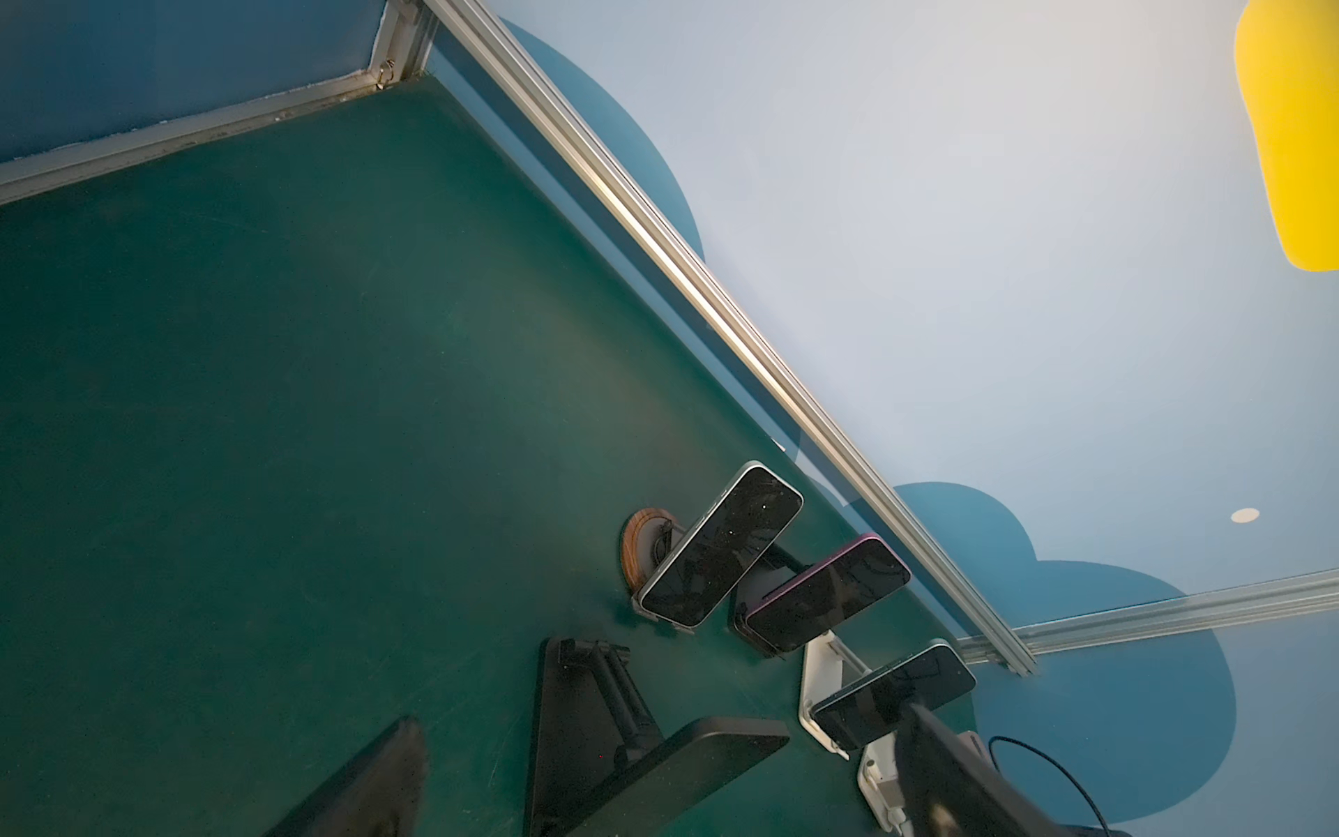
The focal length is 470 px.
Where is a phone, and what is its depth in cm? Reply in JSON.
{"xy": [755, 507], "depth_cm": 35.5}
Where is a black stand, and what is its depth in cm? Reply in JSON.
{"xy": [616, 780], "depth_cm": 22.8}
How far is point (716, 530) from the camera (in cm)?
35.5
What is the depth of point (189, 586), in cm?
21.6
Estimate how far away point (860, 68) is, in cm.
39.2
